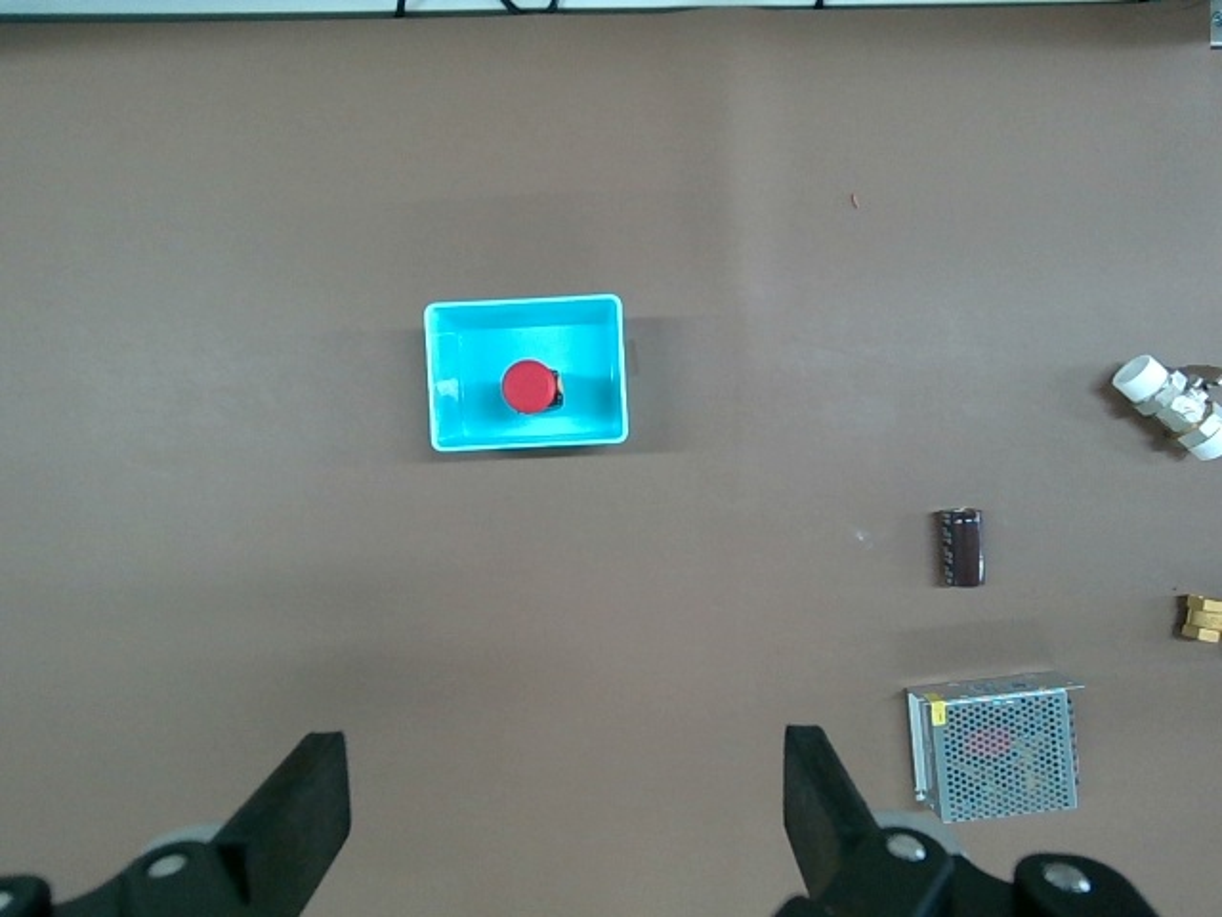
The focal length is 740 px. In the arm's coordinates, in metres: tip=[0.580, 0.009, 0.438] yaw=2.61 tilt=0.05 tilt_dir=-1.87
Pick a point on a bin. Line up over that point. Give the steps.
Bin: pixel (526, 304)
Going straight down, the gripper lands at: (612, 522)
Gap right in the image ≈ -0.060 m
Gap up in the image ≈ 0.170 m
Image right, in the arm's axes = (cos(yaw), sin(yaw)) = (cos(2.61), sin(2.61)) = (-0.862, 0.507)
Image up, in the arm's axes = (-sin(yaw), cos(yaw)) = (-0.507, -0.862)
Move = gap right × image right + gap up × image up = -0.060 × (-0.862, 0.507) + 0.170 × (-0.507, -0.862) = (-0.034, -0.177) m
Target = tip + move = (0.580, 0.009) + (-0.034, -0.177) = (0.546, -0.168) m
Distance to move = √((-0.034)² + (-0.177)²) = 0.180 m
Lined up before moving (within 0.02 m)? 0.180 ≥ 0.02, so no
